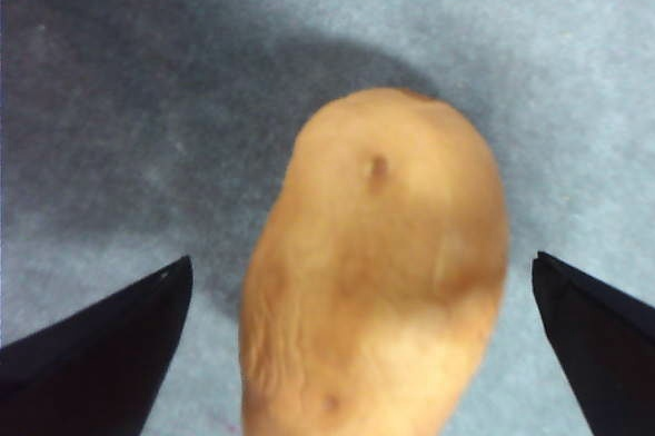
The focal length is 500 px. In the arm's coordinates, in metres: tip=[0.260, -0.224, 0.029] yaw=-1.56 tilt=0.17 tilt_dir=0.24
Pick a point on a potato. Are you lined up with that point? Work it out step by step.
Potato: pixel (378, 258)
Spot straight below the gripper: (363, 271)
Error right in the image ≈ 0.004 m
Error up in the image ≈ 0.017 m
Image right, in the arm's axes = (cos(yaw), sin(yaw)) = (cos(-1.56), sin(-1.56)) = (0.011, -1.000)
Image up, in the arm's axes = (-sin(yaw), cos(yaw)) = (1.000, 0.011)
Move = error right × image right + error up × image up = 0.004 × (0.011, -1.000) + 0.017 × (1.000, 0.011) = (0.017, -0.004) m
Target = tip + move = (0.260, -0.224) + (0.017, -0.004) = (0.277, -0.228) m
Length of the move = √(0.017² + (-0.004)²) = 0.017 m
Lined up (within 0.02 m)? 0.017 < 0.02, so yes
